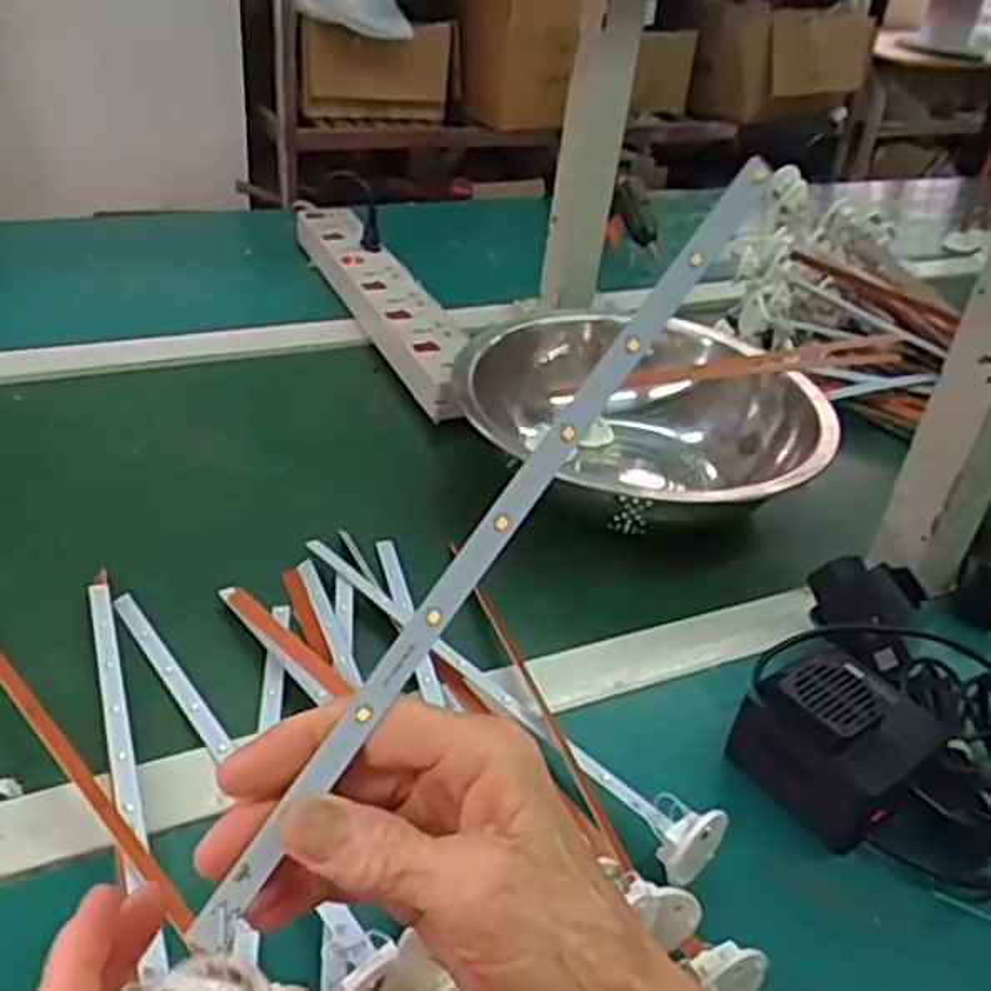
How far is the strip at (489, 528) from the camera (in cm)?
27.7
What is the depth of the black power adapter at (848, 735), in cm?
47.0
